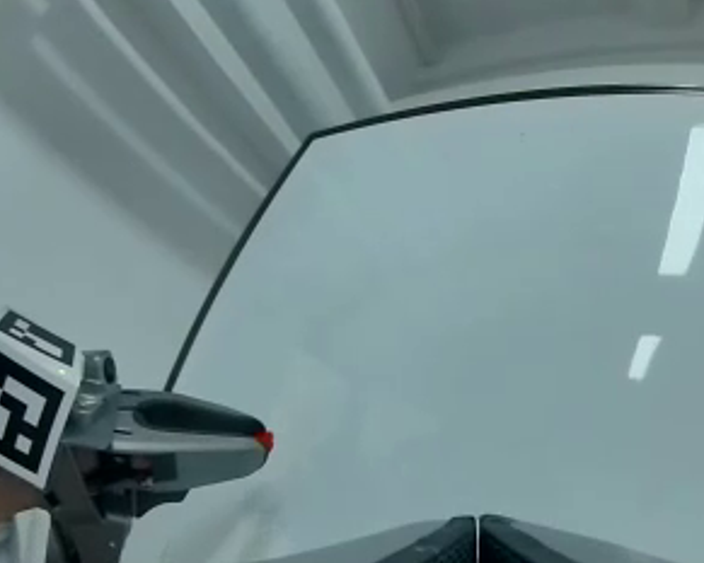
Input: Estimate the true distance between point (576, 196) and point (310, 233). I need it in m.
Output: 0.320 meters
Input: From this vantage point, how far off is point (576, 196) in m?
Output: 0.299 meters
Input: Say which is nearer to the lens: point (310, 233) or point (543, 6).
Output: point (310, 233)
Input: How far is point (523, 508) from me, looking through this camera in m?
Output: 0.186 meters
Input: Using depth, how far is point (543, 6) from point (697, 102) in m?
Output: 1.715 meters
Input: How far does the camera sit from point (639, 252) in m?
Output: 0.235 meters
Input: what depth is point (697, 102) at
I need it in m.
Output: 0.285 meters
